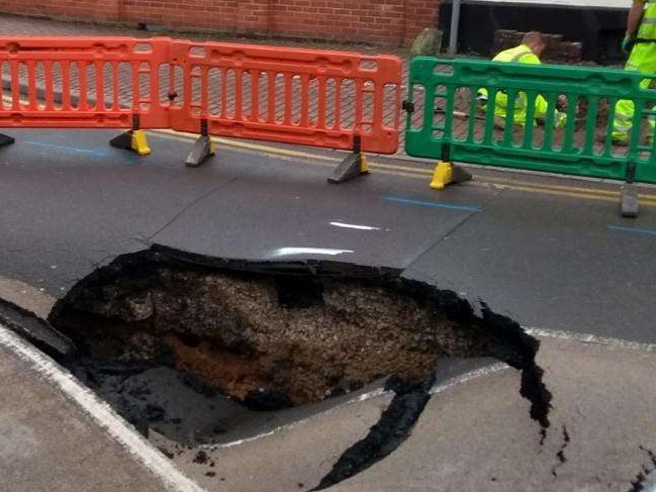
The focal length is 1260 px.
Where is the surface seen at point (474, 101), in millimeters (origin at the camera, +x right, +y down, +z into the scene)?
(1156, -1158, 10233)

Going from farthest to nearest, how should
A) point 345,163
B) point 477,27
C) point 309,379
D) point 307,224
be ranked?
1. point 477,27
2. point 345,163
3. point 307,224
4. point 309,379

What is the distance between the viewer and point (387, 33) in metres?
17.4

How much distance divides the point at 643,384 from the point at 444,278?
1703mm

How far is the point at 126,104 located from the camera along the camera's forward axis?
1171cm

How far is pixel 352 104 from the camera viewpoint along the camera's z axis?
12877mm

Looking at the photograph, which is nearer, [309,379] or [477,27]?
[309,379]

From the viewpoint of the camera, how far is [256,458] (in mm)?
6275

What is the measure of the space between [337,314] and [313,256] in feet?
1.77

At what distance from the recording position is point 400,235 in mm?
8825

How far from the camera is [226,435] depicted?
687 cm

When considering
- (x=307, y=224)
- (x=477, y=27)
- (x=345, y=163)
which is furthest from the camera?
(x=477, y=27)

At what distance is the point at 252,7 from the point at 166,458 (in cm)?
1297

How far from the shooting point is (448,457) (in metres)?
5.86

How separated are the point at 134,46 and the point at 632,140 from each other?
4.27m

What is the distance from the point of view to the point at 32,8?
64.8ft

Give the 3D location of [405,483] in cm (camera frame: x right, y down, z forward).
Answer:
(33, 104, 562)

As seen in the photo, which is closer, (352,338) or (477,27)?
(352,338)

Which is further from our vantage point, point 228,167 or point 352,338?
point 228,167

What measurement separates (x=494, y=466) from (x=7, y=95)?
9134 millimetres

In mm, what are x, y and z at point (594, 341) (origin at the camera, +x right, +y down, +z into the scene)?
(1437, 519, 7099)

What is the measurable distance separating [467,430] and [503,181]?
4801 millimetres

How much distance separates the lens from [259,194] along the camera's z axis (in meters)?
9.87
